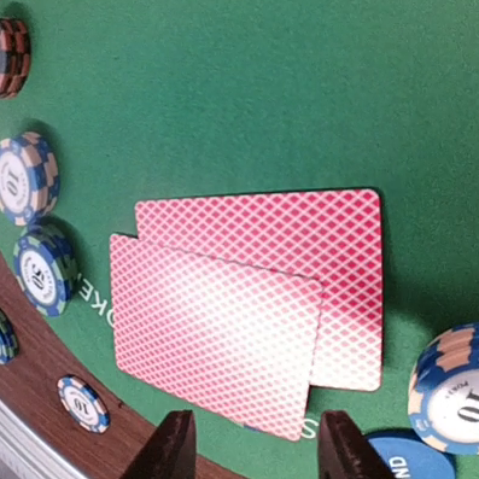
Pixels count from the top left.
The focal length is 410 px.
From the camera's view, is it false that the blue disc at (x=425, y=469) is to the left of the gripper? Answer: yes
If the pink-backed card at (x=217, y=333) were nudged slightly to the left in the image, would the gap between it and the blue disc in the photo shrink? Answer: no
